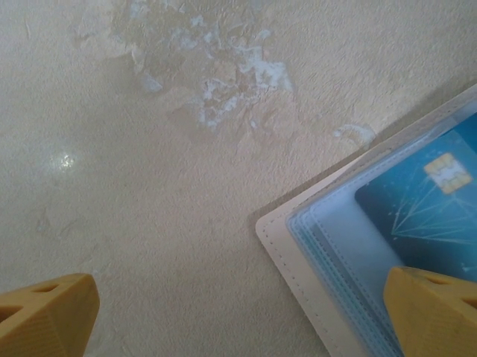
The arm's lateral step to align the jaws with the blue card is 6 cm right.
